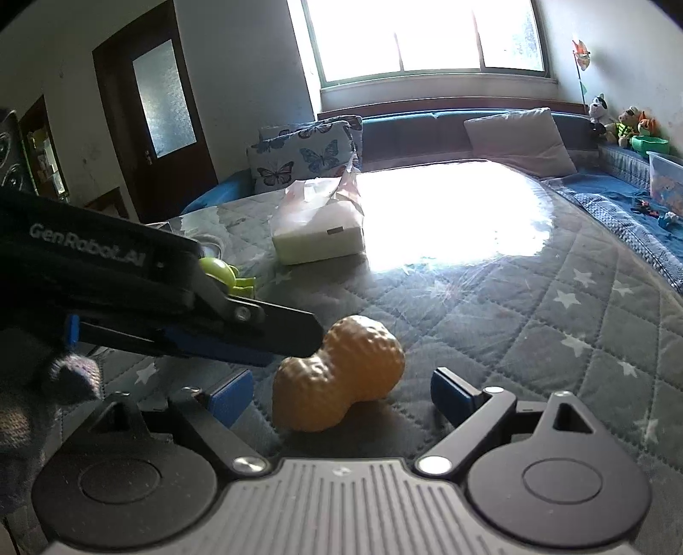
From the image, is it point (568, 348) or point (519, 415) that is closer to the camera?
point (519, 415)

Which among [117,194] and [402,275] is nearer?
[402,275]

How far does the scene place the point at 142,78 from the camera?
5.838 feet

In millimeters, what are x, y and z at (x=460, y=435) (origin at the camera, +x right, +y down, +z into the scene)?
(29, 34, 68)

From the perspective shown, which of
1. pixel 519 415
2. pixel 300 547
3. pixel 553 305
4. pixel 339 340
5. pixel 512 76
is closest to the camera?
pixel 300 547

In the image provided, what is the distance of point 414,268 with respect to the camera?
26.0cm

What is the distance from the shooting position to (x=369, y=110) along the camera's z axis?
6.395ft

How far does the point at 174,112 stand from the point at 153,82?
14.70 inches

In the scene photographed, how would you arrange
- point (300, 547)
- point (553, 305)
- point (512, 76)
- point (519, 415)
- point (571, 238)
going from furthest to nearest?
point (512, 76) > point (571, 238) > point (553, 305) > point (519, 415) > point (300, 547)

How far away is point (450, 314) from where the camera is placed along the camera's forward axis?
0.205 m

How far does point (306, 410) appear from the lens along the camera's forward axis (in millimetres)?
131

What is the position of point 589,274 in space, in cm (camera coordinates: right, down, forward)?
(20.4, -1.8, 20.2)

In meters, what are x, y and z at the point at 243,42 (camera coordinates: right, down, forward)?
(-0.622, -1.613, 1.464)

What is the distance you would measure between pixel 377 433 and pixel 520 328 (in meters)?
0.112

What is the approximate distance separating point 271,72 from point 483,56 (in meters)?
1.749

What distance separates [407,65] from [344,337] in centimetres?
276.1

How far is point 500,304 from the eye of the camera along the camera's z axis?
0.201 m

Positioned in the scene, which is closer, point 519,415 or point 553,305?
point 519,415

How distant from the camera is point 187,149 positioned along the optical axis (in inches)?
80.12

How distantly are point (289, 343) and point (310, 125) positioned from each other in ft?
5.920

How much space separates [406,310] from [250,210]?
412 mm

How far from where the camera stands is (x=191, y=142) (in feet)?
6.919

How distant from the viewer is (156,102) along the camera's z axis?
1.936 m
